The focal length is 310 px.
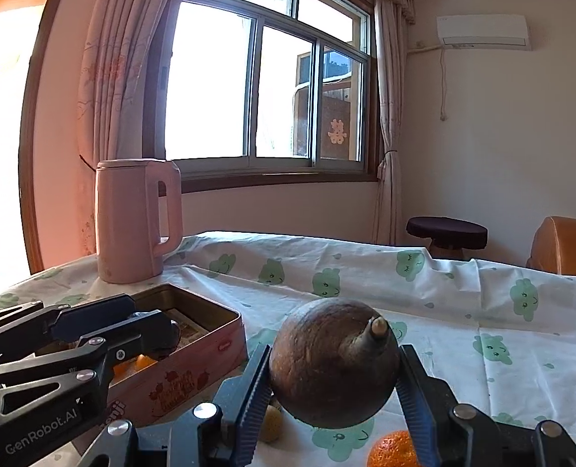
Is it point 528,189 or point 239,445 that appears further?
point 528,189

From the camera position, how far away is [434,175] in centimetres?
232.9

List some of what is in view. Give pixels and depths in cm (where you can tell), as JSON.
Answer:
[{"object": "small yellowish fruit", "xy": [271, 422]}, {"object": "large round brown fruit", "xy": [334, 368], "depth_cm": 8.4}, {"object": "box", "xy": [208, 354], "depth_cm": 24.5}]

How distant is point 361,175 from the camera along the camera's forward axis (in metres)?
2.257

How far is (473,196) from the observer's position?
211.5 centimetres

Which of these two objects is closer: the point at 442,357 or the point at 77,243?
the point at 442,357

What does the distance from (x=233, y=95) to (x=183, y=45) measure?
0.405 metres

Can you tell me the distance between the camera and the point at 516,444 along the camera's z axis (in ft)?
0.156

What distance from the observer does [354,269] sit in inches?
17.11

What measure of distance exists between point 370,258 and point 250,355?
0.236m

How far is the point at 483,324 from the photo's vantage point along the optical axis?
1.046ft

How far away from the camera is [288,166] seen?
1839 millimetres

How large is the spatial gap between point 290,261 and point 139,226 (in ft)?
0.908

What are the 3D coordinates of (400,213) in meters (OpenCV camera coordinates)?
(0.904, -0.176, 2.364)

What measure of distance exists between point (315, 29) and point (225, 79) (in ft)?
2.620

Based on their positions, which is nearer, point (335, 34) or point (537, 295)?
point (537, 295)

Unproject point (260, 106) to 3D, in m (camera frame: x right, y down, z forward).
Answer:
(-0.178, -0.737, 1.660)

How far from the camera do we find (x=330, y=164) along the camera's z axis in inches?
83.03
